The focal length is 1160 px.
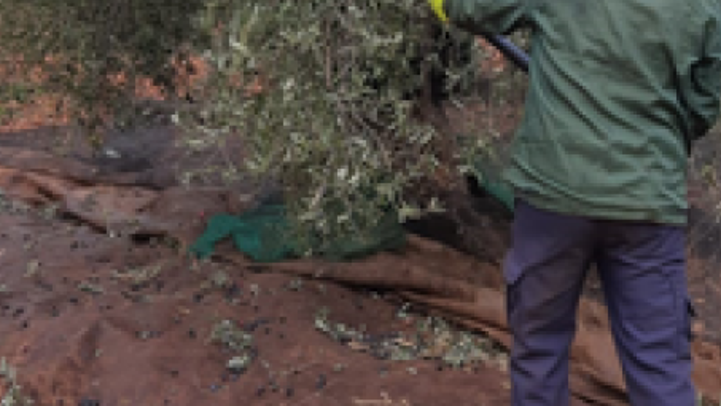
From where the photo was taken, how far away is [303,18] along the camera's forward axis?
16.9ft

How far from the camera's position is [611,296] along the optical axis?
4.02 metres

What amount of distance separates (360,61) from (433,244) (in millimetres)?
1666

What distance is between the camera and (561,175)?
3.85 meters

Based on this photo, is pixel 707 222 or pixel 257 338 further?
pixel 707 222

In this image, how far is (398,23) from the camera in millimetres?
5276

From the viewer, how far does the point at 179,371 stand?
18.4 ft

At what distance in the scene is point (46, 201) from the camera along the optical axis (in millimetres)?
9066

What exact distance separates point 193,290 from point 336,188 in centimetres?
172

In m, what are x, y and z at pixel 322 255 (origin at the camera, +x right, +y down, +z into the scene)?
(-0.22, 0.30, 6.70)

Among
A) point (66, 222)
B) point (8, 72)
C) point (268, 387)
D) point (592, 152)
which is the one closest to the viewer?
point (592, 152)

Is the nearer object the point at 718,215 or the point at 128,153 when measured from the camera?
the point at 718,215

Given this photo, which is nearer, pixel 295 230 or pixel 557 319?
pixel 557 319

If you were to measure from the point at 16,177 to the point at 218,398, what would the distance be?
15.3 ft

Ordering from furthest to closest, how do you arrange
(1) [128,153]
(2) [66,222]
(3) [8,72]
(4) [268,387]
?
(1) [128,153] → (2) [66,222] → (3) [8,72] → (4) [268,387]

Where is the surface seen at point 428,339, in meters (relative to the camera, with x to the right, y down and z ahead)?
(0.36, 0.72, 6.07)

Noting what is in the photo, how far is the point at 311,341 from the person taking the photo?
596 cm

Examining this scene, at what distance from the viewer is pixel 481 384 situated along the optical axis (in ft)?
18.1

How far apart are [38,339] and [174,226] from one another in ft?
5.96

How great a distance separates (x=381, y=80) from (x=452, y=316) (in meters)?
1.43

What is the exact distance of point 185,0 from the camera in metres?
6.52

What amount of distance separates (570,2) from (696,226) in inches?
138

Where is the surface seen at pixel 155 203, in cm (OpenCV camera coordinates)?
(-146, 0, 842)
